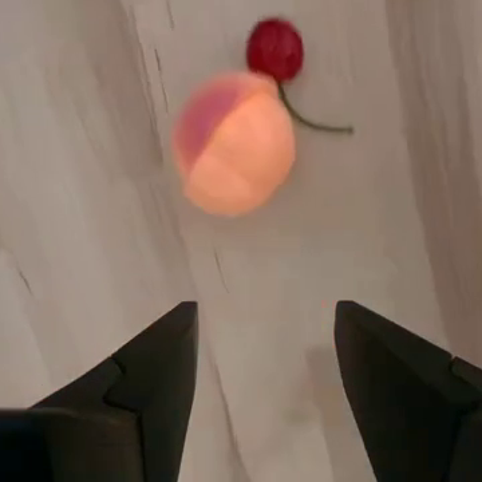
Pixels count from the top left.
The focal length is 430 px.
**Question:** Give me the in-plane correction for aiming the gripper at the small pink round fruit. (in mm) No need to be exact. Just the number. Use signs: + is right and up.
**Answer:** [-11, 37]

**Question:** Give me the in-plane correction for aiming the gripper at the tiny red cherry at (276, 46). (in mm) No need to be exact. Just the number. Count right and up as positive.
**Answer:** [7, 69]

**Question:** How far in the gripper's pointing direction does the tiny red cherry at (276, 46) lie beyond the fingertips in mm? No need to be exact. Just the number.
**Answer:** 96

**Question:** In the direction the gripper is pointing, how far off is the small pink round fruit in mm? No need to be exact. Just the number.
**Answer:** 68

